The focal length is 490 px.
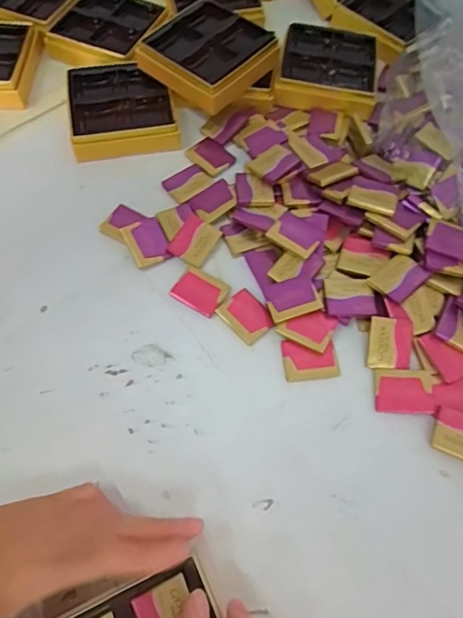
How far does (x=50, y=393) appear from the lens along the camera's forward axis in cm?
35.3

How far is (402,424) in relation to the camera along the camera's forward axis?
0.346 metres

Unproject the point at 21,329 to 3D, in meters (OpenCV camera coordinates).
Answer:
(-0.163, 0.015, 0.378)

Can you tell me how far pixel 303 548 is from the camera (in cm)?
30.9

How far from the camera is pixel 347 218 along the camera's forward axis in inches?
15.98

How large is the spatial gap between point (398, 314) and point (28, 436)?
0.283 metres

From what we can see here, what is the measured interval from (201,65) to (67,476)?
373mm

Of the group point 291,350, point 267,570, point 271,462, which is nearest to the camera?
point 267,570

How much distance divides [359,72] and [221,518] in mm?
439

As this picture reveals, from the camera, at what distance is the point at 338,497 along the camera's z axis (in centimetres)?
32.3

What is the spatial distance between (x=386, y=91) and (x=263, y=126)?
0.133m

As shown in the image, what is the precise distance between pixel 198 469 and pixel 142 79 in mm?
374

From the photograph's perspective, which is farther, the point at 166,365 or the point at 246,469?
the point at 166,365

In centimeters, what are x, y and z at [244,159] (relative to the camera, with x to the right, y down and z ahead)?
(1.2, -13.8, 45.4)

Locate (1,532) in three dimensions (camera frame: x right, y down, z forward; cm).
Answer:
(-12.6, 12.3, 26.9)

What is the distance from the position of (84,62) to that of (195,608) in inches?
19.41

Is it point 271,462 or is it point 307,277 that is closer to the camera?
point 271,462

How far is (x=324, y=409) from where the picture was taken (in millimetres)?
352

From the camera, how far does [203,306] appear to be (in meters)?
0.385

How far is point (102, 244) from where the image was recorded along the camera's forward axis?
0.411 m

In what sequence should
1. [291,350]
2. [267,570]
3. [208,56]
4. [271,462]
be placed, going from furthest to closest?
[208,56]
[291,350]
[271,462]
[267,570]

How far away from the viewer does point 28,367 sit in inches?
14.29

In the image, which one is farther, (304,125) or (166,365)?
(304,125)
